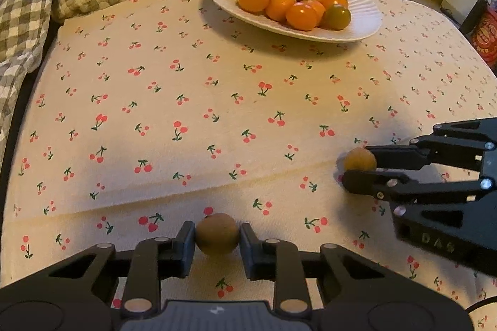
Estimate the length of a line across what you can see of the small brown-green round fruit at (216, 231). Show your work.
Physical span ≈ 2.4 cm
Opposite edges: (215, 213), (218, 254)
Span in pixels = √((218 - 215)² + (254 - 213)²) = 41 px
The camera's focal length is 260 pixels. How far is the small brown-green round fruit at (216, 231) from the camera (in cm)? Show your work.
Distance from the camera = focal length × physical span / span in pixels = 260 × 2.4 / 41 = 15.2 cm
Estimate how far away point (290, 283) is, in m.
0.071
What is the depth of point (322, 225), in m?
0.176
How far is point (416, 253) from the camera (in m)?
0.159
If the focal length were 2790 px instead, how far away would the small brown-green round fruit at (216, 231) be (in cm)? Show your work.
Distance from the camera = focal length × physical span / span in pixels = 2790 × 2.4 / 41 = 163.3 cm
